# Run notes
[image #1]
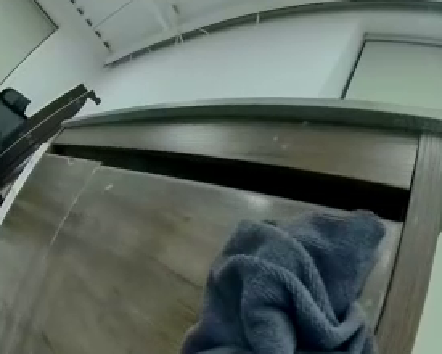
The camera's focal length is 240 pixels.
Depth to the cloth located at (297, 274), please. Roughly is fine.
9 cm

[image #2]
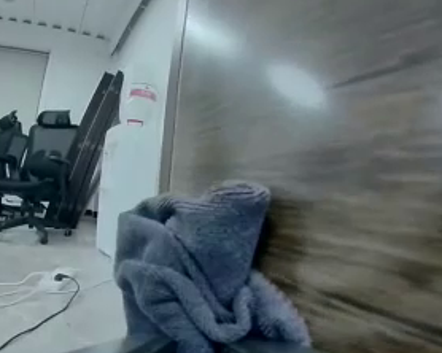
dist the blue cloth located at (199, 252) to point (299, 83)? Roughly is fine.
8 cm

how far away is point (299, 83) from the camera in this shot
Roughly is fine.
8 cm

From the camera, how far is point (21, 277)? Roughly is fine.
77 cm

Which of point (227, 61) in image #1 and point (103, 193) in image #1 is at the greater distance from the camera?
point (227, 61) in image #1

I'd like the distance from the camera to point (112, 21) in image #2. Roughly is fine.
289 cm

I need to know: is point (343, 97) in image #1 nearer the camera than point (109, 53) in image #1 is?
yes

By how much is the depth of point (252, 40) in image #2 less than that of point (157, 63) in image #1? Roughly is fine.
248 cm

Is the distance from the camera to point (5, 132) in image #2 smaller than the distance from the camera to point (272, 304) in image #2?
no

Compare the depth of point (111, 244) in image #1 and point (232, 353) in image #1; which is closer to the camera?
point (232, 353) in image #1

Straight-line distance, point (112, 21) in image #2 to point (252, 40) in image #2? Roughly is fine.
378 cm

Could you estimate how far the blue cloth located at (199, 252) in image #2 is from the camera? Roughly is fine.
9 cm

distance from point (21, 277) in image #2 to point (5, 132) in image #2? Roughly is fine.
184 cm

